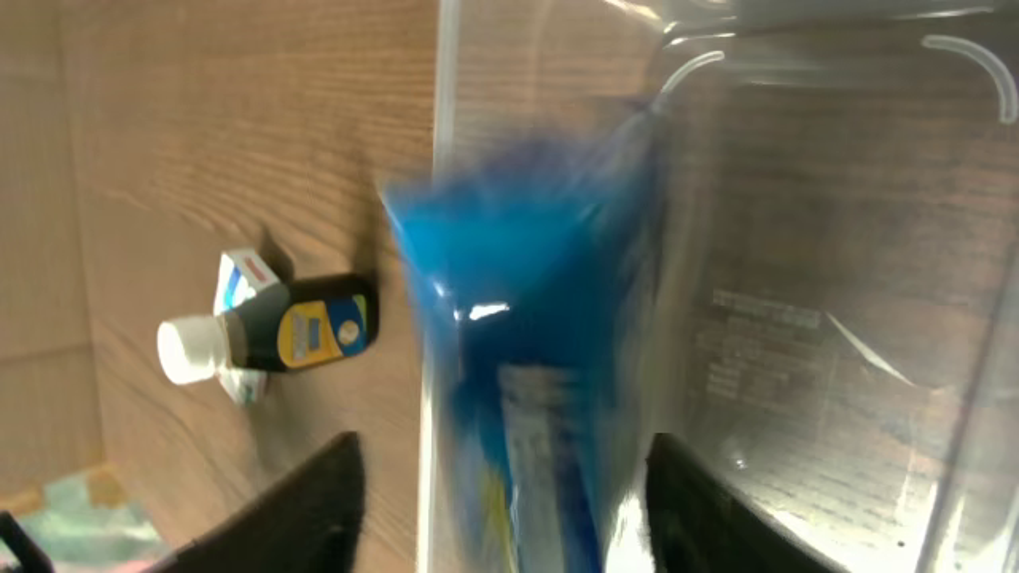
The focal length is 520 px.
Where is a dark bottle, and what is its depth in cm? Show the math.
Position in the image: (306, 325)
Endpoints: (160, 346), (378, 312)
Size in pixels = √((378 - 160)² + (346 - 312)²) = 221 px
True size ≈ 11.3 cm
Depth = focal length · true size / size in pixels = 520 · 11.3 / 221 = 26.6 cm
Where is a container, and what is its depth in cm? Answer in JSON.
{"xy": [833, 358], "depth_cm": 16.8}
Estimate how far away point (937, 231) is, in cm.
14.8
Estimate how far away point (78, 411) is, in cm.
79.3
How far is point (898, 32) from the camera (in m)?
0.147
